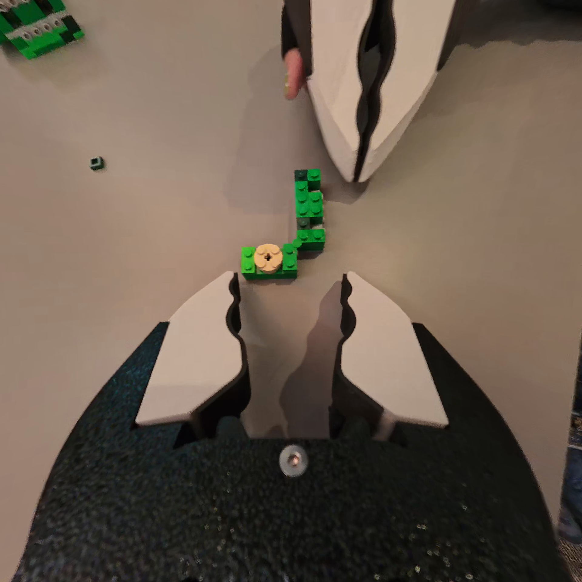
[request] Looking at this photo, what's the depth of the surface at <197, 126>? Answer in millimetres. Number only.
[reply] 179
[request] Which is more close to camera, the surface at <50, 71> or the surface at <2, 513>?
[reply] surface at <2, 513>
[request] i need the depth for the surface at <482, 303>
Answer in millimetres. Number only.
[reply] 146
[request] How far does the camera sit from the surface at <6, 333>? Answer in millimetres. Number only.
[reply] 148
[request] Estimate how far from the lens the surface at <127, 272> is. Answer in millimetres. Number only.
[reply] 155
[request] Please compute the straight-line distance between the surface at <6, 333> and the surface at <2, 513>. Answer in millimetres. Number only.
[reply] 95
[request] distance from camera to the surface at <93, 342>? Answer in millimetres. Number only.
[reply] 146
